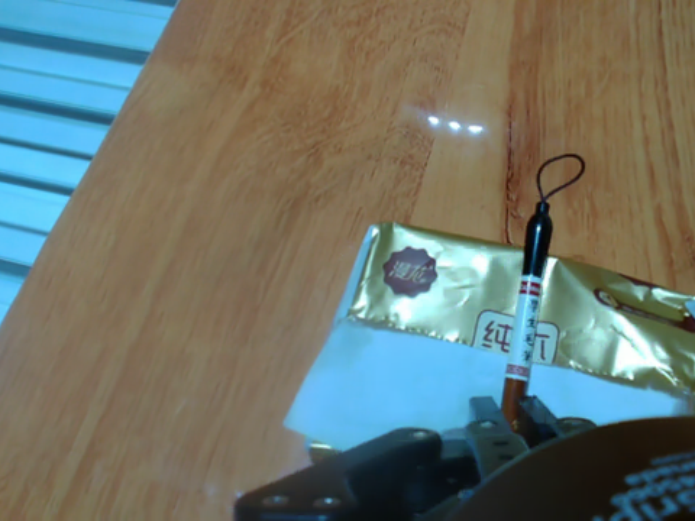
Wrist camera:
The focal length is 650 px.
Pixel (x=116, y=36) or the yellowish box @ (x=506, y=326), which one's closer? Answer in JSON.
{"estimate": "yellowish box @ (x=506, y=326)"}
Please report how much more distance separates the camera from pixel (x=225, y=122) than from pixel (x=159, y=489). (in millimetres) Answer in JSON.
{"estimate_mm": 80}
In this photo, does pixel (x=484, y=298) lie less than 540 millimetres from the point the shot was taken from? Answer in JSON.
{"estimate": true}
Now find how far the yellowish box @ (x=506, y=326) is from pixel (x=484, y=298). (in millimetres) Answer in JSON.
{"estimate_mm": 12}
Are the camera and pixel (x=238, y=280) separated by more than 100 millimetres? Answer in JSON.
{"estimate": true}
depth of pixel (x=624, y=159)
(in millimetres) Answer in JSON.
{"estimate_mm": 301}
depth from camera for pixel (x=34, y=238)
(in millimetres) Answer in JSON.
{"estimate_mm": 328}
